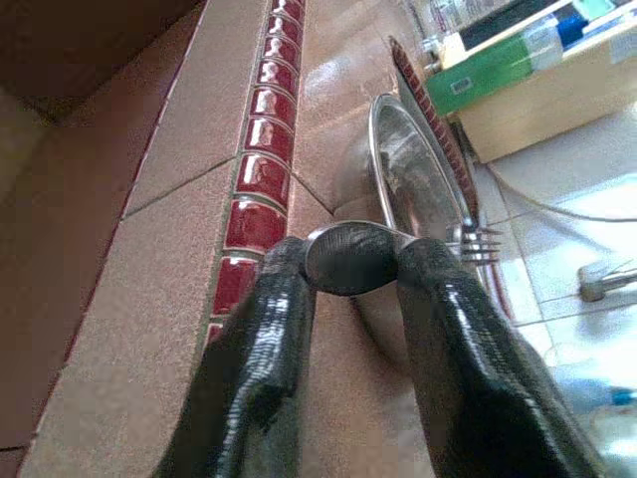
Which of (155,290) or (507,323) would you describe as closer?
(507,323)

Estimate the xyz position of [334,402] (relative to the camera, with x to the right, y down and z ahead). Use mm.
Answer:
(5, 54, 129)

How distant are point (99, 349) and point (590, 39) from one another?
718 mm

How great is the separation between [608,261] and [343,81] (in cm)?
48.7

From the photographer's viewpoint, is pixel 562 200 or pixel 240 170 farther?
pixel 562 200

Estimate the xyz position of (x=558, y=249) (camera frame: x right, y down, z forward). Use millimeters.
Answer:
(381, 20, 638)

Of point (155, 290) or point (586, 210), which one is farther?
point (586, 210)

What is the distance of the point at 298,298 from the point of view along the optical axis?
2.91 inches

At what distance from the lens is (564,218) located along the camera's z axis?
2.155 ft

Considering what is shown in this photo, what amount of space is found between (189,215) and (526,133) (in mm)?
711

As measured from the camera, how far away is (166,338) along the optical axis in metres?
0.117

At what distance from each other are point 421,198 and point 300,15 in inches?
5.30

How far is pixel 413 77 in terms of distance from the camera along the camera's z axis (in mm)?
540

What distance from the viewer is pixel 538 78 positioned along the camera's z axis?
605 millimetres

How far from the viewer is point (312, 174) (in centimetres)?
17.2

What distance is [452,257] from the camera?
0.088 metres

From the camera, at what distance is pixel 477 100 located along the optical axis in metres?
0.593

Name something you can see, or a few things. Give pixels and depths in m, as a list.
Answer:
- fork [468, 246]: 0.270 m
